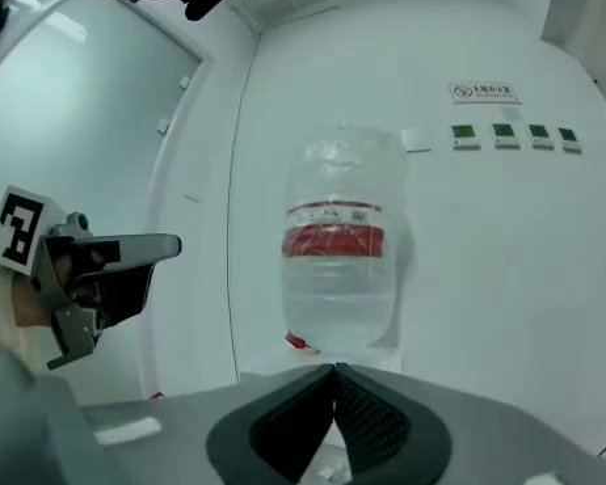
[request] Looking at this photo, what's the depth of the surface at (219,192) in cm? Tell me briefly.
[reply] The depth of the surface at (219,192) is 95.8 centimetres.
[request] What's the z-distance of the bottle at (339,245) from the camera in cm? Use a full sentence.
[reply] The camera is separated from the bottle at (339,245) by 34.0 centimetres.
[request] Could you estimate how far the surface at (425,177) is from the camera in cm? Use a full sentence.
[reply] The photo places the surface at (425,177) at a depth of 51.9 centimetres.
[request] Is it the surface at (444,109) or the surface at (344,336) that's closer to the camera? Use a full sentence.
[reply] Measured from the camera, the closer of the surface at (444,109) and the surface at (344,336) is the surface at (344,336).
